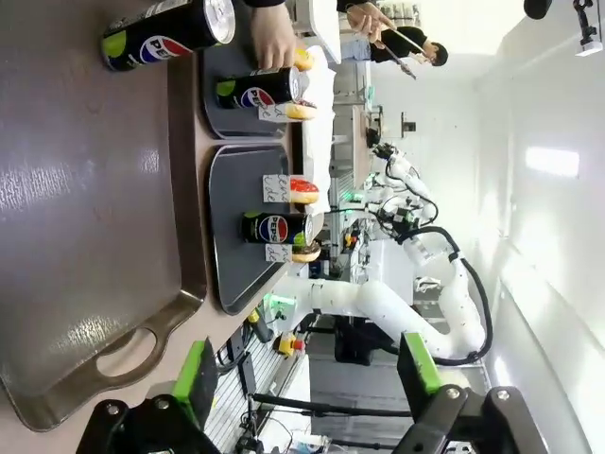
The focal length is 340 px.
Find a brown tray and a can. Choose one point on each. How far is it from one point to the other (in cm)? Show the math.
Brown tray: pixel (101, 257), depth ~ 27.9 cm
Can: pixel (261, 227), depth ~ 54.1 cm
Gap across the image ~ 12.5 cm
Depth gap = 54.1 - 27.9 = 26.2 cm
Total distance = sqrt(gap across the image**2 + depth gap**2) = sqrt(12.5**2 + 26.2**2) = 29.0 cm
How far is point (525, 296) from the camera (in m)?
2.63
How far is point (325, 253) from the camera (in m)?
2.70
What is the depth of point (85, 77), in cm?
23.7
